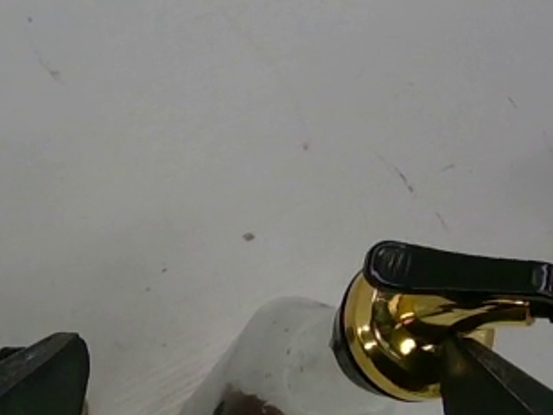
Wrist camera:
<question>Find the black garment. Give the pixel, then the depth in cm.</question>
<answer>not found</answer>
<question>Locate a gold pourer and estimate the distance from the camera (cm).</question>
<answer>(x=415, y=340), 14.5 cm</answer>
